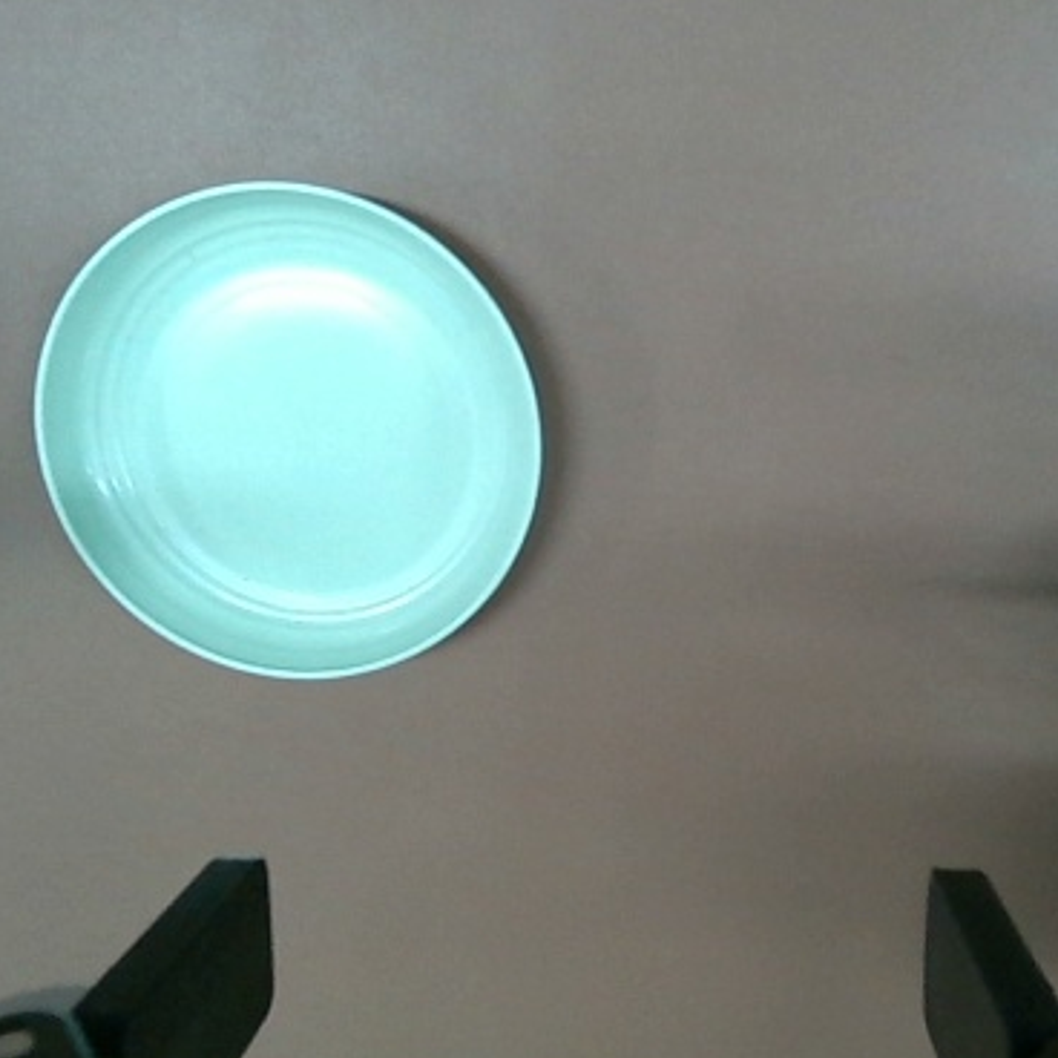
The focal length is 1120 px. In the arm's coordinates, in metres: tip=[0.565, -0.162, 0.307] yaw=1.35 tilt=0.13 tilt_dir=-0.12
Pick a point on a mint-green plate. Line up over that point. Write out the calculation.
Mint-green plate: at (288, 418)
Where the gripper would land: (635, 497)
Gap right in the image ≈ -0.141 m
Gap up in the image ≈ 0.037 m
Image right, in the arm's axes = (cos(yaw), sin(yaw)) = (cos(1.35), sin(1.35)) = (0.219, 0.976)
Image up, in the arm's axes = (-sin(yaw), cos(yaw)) = (-0.976, 0.219)
Move = gap right × image right + gap up × image up = -0.141 × (0.219, 0.976) + 0.037 × (-0.976, 0.219) = (-0.067, -0.130) m
New position = tip + move = (0.565, -0.162) + (-0.067, -0.130) = (0.498, -0.292) m
Length of the move = √((-0.067)² + (-0.130)²) = 0.146 m
Lined up already (within 0.02 m)? 0.146 ≥ 0.02, so no
